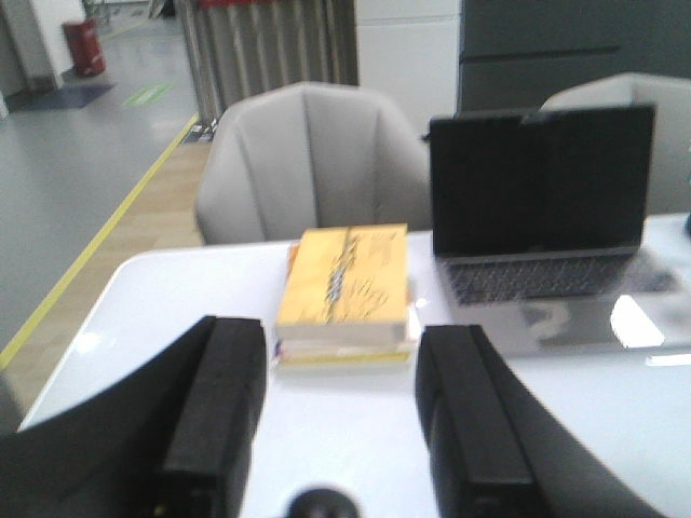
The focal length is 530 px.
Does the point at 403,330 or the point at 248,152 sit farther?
the point at 248,152

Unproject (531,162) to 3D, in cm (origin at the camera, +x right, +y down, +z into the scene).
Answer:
(25.2, -9.9, 72.3)

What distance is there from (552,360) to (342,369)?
0.232 m

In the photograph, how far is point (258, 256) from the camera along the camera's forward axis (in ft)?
2.697

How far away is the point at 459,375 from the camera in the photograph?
0.309ft

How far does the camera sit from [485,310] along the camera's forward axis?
2.162ft

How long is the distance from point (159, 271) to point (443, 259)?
0.425 meters

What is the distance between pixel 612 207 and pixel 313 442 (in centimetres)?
52.5

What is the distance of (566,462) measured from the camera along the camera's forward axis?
0.241ft

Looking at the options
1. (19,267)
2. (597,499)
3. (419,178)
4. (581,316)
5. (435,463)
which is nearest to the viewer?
(597,499)

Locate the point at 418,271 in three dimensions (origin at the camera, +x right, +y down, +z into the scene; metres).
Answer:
(0.104, 0.052, 0.762)

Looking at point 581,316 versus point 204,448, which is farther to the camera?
point 581,316

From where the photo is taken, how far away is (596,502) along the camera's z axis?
0.216 feet

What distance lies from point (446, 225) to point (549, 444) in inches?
26.97

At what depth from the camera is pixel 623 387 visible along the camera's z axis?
0.552 metres

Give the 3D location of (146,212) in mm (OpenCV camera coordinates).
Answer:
(-1072, -123, 2849)

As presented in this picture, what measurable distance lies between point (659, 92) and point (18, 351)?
2.088 m

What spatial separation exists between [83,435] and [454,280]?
67.6 cm

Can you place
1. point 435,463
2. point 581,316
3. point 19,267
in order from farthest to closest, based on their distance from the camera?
point 19,267 → point 581,316 → point 435,463

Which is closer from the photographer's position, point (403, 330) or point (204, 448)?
point (204, 448)

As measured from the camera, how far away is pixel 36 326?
79.95 inches

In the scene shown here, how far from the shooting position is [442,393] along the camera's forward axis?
92mm

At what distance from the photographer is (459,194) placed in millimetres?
737
